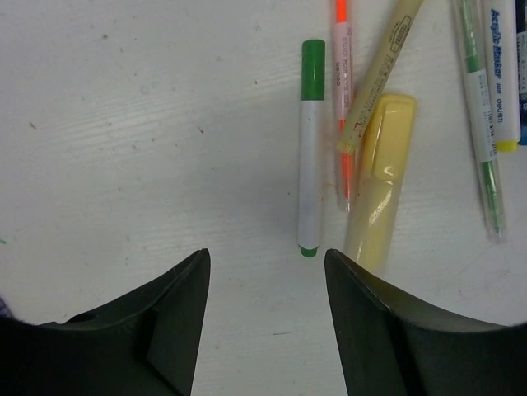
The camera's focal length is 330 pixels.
Q: How long is the green pen cap located at 314,49 in actual size (centimetres)? No need to be exact. Spell it out.
A: three centimetres
